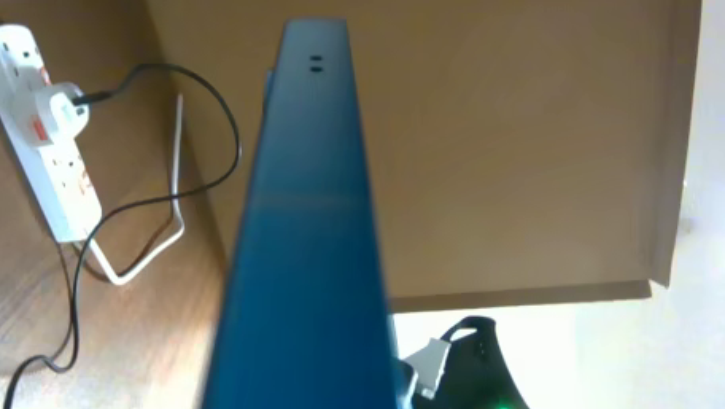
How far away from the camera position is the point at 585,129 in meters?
0.836

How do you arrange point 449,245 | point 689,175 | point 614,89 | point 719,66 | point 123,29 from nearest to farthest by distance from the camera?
point 123,29
point 614,89
point 449,245
point 719,66
point 689,175

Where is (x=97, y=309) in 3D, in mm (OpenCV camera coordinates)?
(-290, 115, 544)

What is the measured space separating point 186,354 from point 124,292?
194 millimetres

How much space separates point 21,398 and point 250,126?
1.827 feet

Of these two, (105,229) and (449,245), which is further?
(449,245)

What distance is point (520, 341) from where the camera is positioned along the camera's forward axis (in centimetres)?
312.9

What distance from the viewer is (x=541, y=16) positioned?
2.488 feet

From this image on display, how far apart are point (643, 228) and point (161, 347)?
0.802 m

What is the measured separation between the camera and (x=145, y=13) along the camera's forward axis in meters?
0.769

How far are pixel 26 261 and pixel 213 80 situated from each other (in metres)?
0.478

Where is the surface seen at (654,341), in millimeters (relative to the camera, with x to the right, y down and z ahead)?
(1666, 784, 3088)

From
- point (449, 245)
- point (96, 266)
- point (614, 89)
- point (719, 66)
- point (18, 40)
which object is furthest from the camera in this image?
point (719, 66)

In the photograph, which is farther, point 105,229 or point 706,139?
point 706,139

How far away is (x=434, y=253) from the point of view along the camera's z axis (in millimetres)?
974

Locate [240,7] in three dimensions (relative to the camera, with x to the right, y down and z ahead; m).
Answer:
(-0.189, -0.305, 0.781)

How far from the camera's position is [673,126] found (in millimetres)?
825

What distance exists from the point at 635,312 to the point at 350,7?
2.870 metres

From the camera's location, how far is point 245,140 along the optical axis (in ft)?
2.907

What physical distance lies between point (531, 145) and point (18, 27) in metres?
0.719

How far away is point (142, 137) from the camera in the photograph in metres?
0.700

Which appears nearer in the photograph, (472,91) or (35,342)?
(35,342)

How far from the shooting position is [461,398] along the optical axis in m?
0.305
